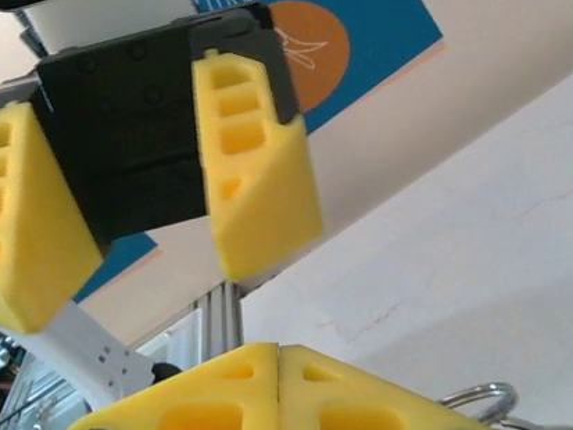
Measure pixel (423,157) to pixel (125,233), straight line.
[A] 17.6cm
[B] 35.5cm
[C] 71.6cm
C
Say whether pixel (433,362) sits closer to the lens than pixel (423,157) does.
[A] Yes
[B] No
A
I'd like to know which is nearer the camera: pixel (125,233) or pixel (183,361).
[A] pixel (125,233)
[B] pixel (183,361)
A
